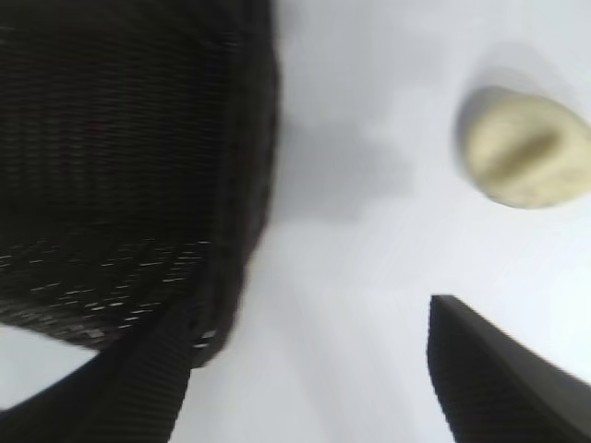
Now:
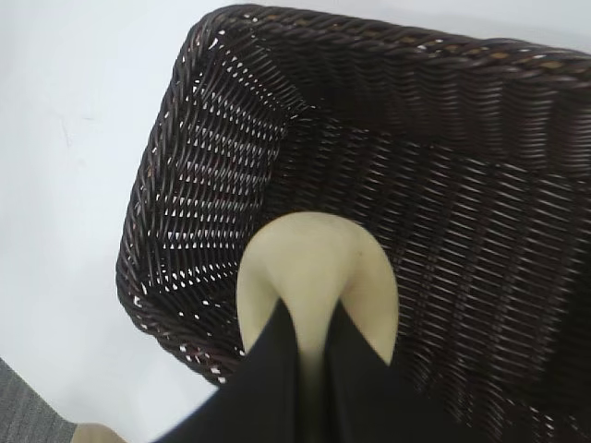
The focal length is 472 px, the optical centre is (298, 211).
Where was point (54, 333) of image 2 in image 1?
out of view
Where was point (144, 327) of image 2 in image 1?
out of view
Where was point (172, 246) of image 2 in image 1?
out of view
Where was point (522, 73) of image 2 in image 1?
out of view
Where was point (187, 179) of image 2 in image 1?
out of view
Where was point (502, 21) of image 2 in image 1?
out of view
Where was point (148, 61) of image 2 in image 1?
out of view
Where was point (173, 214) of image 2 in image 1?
out of view
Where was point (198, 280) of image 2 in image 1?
out of view
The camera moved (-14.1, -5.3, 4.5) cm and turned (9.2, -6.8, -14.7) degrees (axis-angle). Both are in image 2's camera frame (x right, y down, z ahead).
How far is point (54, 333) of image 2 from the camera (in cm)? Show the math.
In image 1: out of view, so can't triangulate
Estimated depth ≈ 45.7 cm
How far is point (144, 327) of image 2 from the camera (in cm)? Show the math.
In image 1: out of view, so can't triangulate
Estimated depth ≈ 27.9 cm
